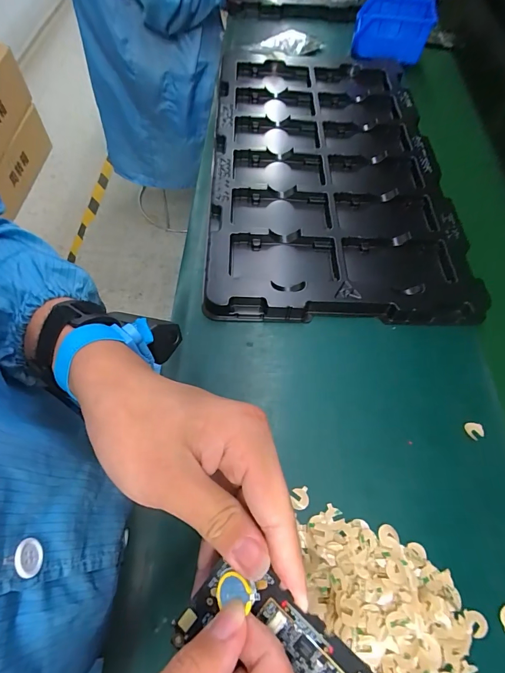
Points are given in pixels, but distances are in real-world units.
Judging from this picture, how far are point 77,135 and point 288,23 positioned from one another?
5.090 ft

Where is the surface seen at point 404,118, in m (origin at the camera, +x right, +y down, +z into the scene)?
(0.250, -0.359, 0.576)

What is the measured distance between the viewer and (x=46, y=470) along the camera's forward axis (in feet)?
0.683

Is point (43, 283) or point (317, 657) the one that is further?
point (43, 283)

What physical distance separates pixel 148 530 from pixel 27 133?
1613 millimetres

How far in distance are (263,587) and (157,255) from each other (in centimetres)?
124.6

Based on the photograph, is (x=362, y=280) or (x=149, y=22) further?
(x=149, y=22)

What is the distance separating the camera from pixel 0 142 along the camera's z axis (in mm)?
1231

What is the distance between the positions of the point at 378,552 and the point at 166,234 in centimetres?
127.6

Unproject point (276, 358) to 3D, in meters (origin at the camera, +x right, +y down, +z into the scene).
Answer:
(0.026, 0.024, 0.381)

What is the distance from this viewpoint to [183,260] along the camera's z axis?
44.3cm

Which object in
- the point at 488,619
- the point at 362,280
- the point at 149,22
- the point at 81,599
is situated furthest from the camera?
the point at 149,22

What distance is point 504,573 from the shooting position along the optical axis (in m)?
0.293

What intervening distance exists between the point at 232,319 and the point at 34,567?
27.2 cm

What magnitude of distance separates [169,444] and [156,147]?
3.691 ft

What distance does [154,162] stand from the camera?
1.116m

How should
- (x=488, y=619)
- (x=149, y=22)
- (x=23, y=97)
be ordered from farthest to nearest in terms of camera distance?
(x=23, y=97) → (x=149, y=22) → (x=488, y=619)

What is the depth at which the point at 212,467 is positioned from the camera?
17.9 centimetres

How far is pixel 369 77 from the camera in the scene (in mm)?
637

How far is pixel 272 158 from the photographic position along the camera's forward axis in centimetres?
53.0

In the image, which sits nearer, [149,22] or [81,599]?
[81,599]

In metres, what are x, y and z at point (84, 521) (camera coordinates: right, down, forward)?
(-0.121, 0.133, 0.251)

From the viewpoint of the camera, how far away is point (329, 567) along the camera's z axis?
286 millimetres
